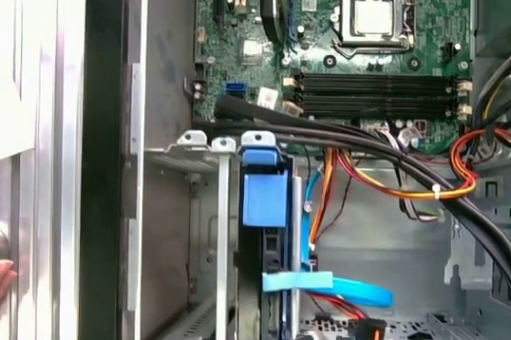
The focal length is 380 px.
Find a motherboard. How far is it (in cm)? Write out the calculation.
Pixel: (362, 47)
Edges: (195, 63), (469, 63)
Span in the image = 469 - 195 = 274 px
Physical span: about 24.2 cm
Depth = focal length * physical span / span in the image = 380 * 24.2 / 274 = 33.6 cm
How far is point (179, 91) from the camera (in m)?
0.300
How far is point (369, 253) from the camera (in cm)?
34.8
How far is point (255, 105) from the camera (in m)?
0.264
